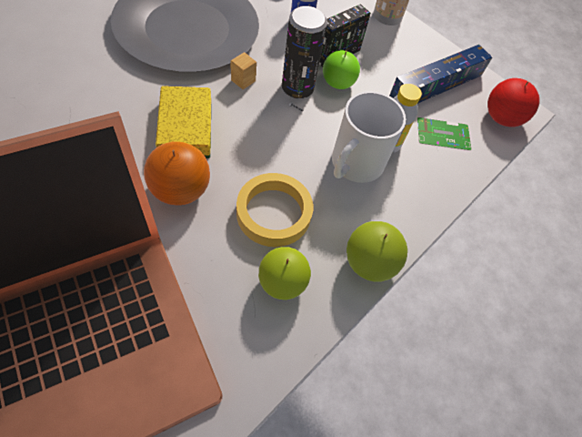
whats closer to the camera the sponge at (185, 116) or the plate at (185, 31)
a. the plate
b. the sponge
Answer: b. the sponge
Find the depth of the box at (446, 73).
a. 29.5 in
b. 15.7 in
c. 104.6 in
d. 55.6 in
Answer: a. 29.5 in
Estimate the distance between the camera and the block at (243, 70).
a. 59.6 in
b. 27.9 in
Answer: b. 27.9 in
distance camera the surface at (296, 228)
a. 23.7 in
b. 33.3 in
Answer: a. 23.7 in
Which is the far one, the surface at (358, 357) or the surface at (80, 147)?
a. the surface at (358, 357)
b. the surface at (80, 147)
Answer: a. the surface at (358, 357)
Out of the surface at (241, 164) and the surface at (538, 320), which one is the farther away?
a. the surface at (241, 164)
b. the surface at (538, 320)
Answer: b. the surface at (538, 320)
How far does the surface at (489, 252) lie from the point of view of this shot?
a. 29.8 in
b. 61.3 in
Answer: b. 61.3 in
